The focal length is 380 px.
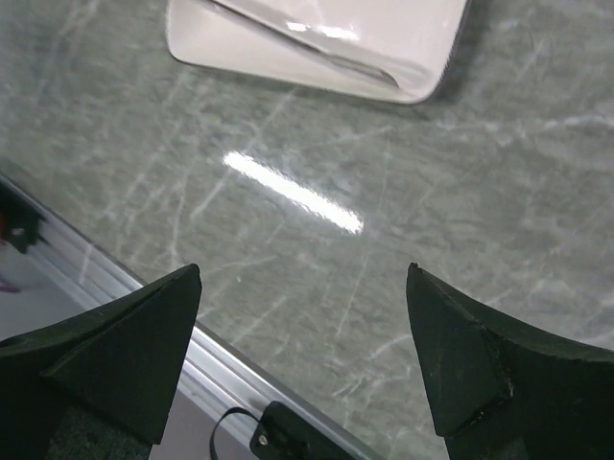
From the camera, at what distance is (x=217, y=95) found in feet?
1.179

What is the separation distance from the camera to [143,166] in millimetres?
416

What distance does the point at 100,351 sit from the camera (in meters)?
0.081

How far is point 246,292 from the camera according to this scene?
380 millimetres

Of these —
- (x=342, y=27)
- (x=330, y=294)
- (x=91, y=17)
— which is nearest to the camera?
(x=342, y=27)

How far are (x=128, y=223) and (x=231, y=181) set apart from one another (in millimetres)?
162

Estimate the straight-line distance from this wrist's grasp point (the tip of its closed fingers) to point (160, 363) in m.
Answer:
0.059

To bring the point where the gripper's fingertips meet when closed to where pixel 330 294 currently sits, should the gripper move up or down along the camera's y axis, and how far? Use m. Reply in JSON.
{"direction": "down", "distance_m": 0.041}

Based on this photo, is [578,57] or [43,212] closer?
[578,57]

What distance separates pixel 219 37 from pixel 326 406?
34.8cm

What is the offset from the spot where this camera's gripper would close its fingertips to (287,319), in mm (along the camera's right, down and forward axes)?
(-21, 69, 213)

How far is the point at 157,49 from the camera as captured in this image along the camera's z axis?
1.257 feet

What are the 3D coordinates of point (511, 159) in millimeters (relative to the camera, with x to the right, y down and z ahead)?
(138, -48, 261)

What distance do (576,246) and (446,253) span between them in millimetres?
84

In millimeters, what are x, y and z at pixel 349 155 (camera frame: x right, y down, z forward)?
(29, -60, 311)

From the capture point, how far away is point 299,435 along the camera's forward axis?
0.372 m

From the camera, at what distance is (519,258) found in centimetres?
26.8

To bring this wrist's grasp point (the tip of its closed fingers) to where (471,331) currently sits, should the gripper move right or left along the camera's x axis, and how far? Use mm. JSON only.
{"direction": "right", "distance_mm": 41}

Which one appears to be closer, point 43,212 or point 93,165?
point 93,165

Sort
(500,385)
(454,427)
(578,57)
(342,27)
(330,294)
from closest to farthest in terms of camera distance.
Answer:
(500,385), (454,427), (578,57), (342,27), (330,294)

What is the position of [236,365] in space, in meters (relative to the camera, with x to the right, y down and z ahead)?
(-0.083, 0.146, 0.399)

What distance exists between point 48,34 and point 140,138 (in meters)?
0.195

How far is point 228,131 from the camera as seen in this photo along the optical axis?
0.360 metres

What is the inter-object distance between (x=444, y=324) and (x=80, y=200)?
1.647 feet

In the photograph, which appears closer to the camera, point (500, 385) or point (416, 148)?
point (500, 385)

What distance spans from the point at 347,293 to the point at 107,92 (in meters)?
0.350

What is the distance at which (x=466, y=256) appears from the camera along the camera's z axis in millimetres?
284
